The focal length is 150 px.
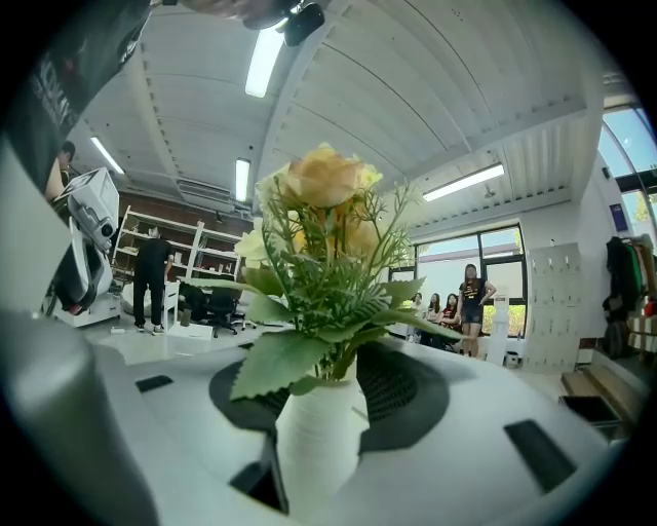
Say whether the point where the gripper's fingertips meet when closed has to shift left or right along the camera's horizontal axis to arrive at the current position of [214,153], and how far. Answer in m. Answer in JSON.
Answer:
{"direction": "left", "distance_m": 1.894}

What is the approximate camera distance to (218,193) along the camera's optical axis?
288.1cm

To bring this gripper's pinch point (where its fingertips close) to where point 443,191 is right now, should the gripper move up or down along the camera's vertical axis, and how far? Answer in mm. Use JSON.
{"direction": "up", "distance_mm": 990}

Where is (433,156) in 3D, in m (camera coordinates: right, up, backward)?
(1.442, 1.410, -1.633)

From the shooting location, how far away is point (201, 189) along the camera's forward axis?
267.8 centimetres

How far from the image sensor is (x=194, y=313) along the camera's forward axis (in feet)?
7.723

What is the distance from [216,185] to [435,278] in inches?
215.87

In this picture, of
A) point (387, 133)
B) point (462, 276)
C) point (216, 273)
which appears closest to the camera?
point (387, 133)

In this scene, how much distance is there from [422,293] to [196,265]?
555.0 cm

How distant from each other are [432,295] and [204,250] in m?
5.368

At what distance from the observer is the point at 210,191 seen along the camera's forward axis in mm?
2798

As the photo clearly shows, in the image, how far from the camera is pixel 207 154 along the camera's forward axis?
1.927 m

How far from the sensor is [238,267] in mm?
3457

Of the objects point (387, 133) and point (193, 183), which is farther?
point (193, 183)

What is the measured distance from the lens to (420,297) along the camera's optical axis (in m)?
3.288

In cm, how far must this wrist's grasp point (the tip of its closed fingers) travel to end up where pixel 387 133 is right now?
224.0

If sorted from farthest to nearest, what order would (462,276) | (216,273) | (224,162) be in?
(216,273) > (462,276) > (224,162)

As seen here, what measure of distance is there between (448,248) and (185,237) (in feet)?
20.523

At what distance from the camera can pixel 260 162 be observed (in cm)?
205.4

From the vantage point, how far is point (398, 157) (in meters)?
1.830

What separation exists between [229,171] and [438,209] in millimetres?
4205

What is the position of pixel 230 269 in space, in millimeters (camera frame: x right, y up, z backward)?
(-2403, -239, -3447)

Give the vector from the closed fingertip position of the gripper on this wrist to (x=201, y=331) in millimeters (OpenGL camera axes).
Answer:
(-1400, -743, -1244)

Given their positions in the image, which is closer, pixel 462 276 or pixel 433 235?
pixel 462 276

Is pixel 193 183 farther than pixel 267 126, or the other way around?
pixel 193 183

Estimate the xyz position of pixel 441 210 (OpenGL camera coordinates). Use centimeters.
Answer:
(239.5, 104.9, -274.1)

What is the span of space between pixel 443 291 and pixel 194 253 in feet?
18.846
